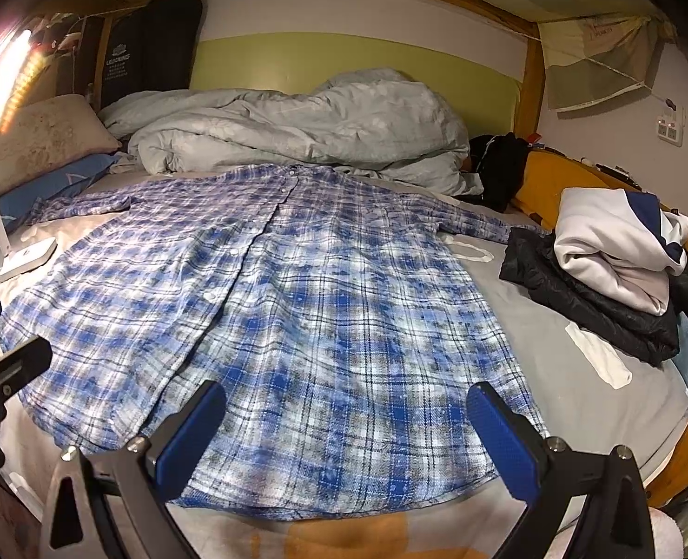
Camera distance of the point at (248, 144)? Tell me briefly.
The camera is separated from the point at (248, 144) by 28 inches.
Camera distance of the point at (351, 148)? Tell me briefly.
The camera is separated from the point at (351, 148) by 28 inches.
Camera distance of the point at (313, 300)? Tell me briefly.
The camera is separated from the point at (313, 300) by 11 inches.
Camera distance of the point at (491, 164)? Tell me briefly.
The camera is separated from the point at (491, 164) by 33 inches.
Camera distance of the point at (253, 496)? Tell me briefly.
The camera is separated from the point at (253, 496) by 5 inches.
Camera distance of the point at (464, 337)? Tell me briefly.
The camera is separated from the point at (464, 337) by 10 inches.
